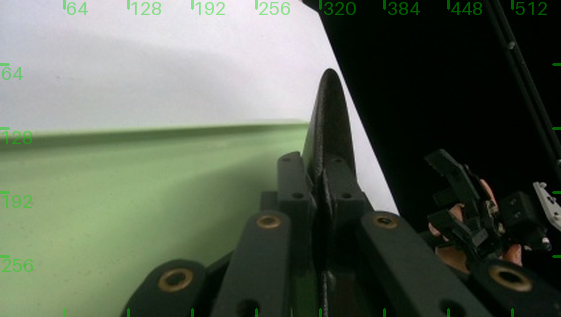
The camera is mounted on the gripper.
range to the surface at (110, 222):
14.9 centimeters
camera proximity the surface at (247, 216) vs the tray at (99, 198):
the tray at (99, 198)
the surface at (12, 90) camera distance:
13.7 centimeters
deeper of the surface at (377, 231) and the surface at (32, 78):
the surface at (32, 78)
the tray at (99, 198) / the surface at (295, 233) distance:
11.9 centimeters
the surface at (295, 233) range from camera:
8.1 centimeters
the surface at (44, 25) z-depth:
15.8 centimeters
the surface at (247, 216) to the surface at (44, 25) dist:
17.6 centimeters
